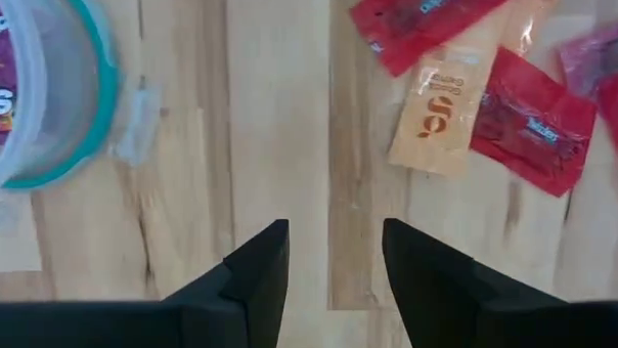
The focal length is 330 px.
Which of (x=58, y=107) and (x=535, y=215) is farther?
(x=535, y=215)

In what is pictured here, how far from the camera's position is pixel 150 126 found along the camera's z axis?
23.4 cm

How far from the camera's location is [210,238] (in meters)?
0.251

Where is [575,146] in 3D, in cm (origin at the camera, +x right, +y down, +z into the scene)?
(19.3, -2.0, 23.7)

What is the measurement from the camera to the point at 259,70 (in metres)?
0.227

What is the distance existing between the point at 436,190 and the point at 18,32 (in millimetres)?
256

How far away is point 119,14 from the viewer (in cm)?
21.9

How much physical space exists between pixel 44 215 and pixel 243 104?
17.4 cm

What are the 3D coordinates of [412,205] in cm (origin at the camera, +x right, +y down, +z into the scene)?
(7.8, 2.3, 24.8)

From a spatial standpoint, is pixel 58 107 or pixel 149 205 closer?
pixel 58 107

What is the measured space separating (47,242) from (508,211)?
354 millimetres

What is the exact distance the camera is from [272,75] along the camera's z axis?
22.7cm

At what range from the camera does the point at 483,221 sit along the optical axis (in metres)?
0.251

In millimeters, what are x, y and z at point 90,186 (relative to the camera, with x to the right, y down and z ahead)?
(-162, 10, 243)

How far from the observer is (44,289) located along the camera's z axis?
0.262m

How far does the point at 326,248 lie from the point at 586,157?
20.2 cm

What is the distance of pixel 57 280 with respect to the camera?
0.855ft

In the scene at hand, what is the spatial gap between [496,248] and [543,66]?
5.37 inches

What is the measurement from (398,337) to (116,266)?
0.233 m

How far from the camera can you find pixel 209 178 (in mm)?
242
